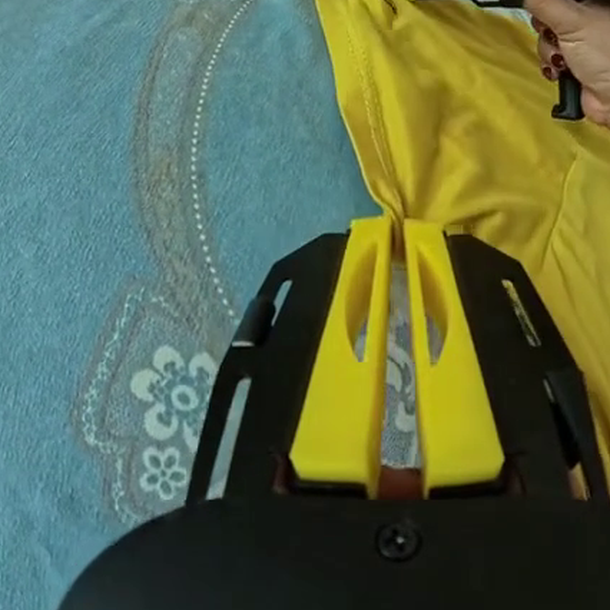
the surface at (90, 421)-the surface at (214, 143) closer to camera:
the surface at (90, 421)
the surface at (504, 232)-the surface at (573, 540) closer to camera:
the surface at (573, 540)
the surface at (364, 26)-the surface at (179, 461) closer to camera:
the surface at (179, 461)
the surface at (364, 26) to the surface at (504, 232) straight line:
220mm
sensor-to-surface at (265, 42) distance:
282mm
the surface at (90, 421)–the surface at (179, 461) distance:
49mm
